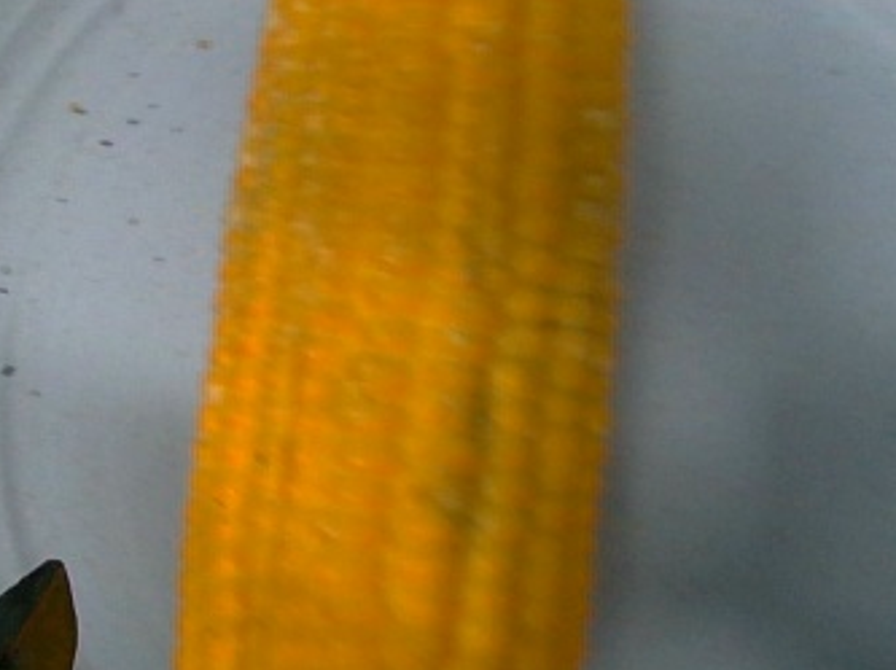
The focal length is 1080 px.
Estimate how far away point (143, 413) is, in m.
0.161
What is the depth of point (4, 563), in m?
0.158
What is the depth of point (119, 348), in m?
0.163
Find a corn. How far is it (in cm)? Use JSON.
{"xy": [396, 469], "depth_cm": 11.6}
